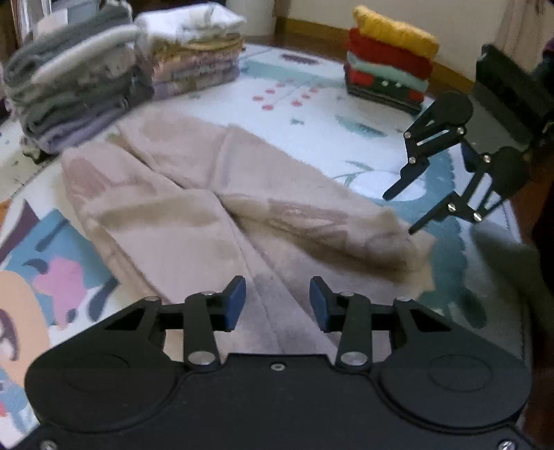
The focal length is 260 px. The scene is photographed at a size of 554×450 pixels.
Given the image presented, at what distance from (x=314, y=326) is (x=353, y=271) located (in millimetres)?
65

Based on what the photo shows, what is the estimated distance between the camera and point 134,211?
0.214 metres

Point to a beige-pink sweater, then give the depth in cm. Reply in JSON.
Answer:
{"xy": [207, 208], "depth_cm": 22.4}

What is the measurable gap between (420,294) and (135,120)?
0.441m

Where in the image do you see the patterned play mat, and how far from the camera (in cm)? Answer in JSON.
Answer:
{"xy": [304, 114], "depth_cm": 43.8}

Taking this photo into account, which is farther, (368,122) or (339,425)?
(368,122)

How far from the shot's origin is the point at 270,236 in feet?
0.766

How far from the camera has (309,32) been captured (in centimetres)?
120.9

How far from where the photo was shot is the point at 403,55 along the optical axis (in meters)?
0.434

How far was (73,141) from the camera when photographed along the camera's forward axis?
0.312m

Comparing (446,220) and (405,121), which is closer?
(446,220)

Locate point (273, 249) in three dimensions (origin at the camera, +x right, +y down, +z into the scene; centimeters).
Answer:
(-0.4, 2.3, 22.6)

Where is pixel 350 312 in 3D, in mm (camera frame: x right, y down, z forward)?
(27, 32, 87)

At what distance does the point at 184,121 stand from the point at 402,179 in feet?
0.970

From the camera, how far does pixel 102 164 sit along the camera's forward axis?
0.849ft

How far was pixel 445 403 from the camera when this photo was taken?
1.40 inches

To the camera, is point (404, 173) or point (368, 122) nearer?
point (404, 173)

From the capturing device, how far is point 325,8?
3.524 ft

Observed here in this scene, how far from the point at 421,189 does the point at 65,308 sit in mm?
457
